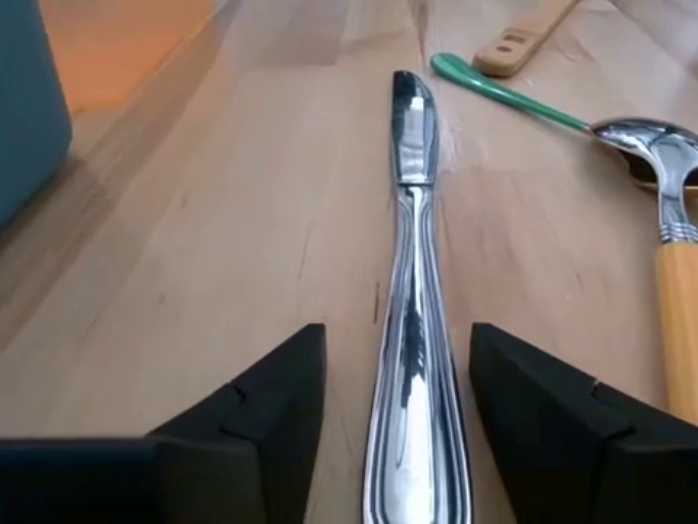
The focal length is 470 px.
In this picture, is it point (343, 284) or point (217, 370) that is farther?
point (343, 284)

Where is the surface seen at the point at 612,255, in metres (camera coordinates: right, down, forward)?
(0.078, -0.002, 0.137)

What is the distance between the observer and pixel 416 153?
0.169m

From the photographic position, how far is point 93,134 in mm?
192

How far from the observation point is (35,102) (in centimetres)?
14.9

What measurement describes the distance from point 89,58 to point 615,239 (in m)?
0.263

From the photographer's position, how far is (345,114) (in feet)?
0.664

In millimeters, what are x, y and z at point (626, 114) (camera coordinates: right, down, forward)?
(119, -63, 199)

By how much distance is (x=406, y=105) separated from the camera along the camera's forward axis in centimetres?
19.4

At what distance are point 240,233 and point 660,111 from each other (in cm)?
18.6

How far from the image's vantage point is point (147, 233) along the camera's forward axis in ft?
0.480

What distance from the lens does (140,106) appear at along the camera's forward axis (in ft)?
0.688

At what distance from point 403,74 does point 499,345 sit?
164 millimetres

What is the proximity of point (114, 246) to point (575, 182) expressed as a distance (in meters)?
0.153

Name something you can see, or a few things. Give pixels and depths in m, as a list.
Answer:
- table [223,262]: 0.137 m
- silver knife [407,304]: 0.118 m

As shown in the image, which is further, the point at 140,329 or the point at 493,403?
the point at 140,329

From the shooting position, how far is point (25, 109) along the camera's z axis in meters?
0.145

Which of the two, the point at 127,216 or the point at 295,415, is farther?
the point at 127,216
